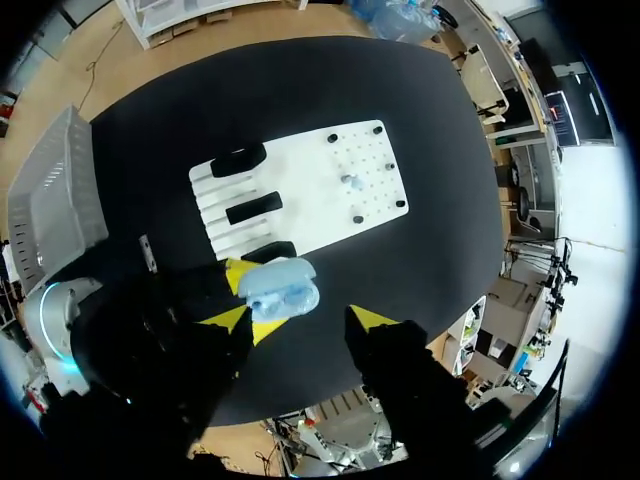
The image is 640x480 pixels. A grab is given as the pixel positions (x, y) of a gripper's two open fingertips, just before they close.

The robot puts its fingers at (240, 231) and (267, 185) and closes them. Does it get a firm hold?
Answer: Yes

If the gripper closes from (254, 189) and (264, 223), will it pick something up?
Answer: Yes

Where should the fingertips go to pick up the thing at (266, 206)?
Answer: [[248, 192], [259, 224]]

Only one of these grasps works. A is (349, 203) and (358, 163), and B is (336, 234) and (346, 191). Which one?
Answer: A

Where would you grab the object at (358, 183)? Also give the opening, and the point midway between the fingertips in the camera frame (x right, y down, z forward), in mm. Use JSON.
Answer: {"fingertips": [[351, 194], [355, 170]], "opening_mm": 35, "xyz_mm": [64, -71, 284]}

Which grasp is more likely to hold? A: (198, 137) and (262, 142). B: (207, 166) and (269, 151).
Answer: B

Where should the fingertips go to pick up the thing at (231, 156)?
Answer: [[234, 147], [244, 182]]

